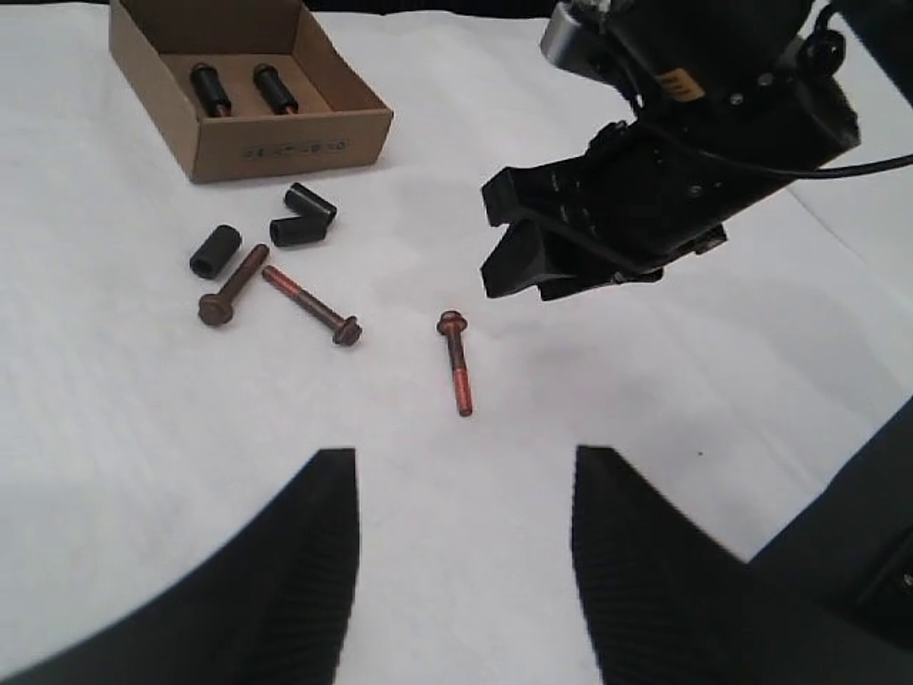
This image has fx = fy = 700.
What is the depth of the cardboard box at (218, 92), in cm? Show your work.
Real span: about 16.4 cm
Endpoints: (134, 92), (374, 92)
Apparent span = 374 - 134 = 240 px
Depth = focal length * real span / apparent span = 700 * 16.4 / 240 = 47.8 cm
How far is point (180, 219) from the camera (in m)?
0.441
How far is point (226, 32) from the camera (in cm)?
53.7
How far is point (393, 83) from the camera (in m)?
0.654
